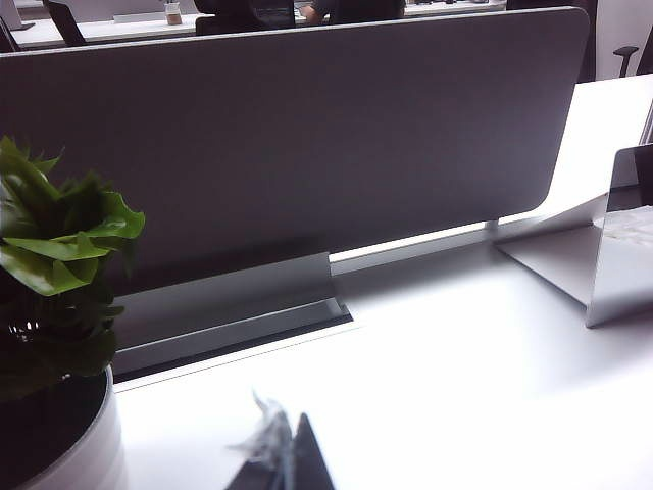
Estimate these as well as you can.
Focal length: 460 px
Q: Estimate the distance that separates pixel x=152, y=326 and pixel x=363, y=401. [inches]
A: roughly 12.2 in
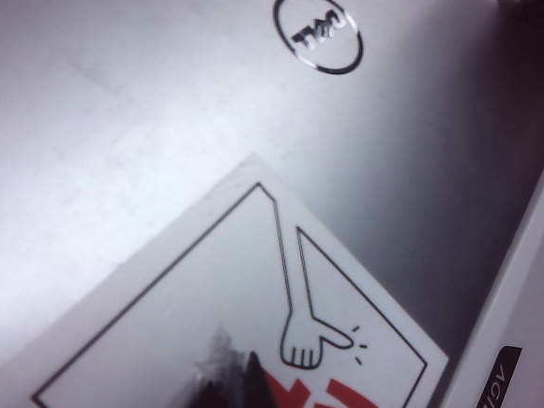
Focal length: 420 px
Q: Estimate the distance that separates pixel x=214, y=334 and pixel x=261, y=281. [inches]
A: roughly 0.6 in
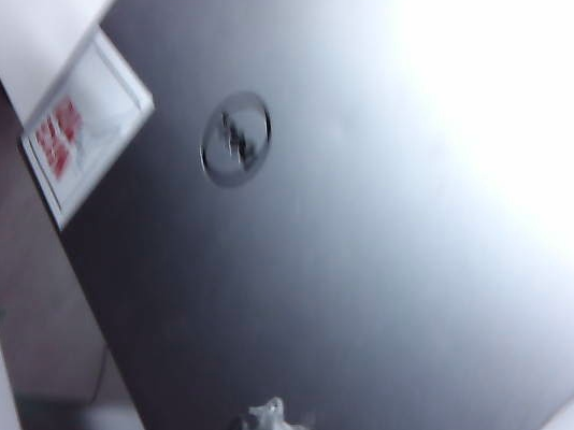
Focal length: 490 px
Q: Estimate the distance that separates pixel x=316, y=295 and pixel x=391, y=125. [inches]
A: roughly 3.1 in
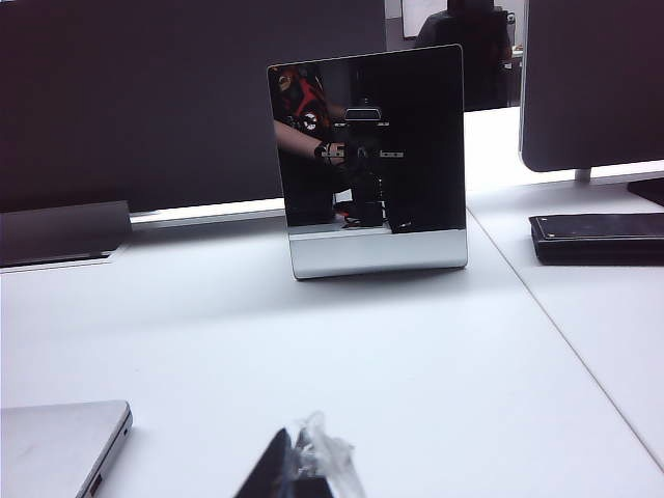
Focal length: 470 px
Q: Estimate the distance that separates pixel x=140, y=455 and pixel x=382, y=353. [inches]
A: roughly 7.9 in
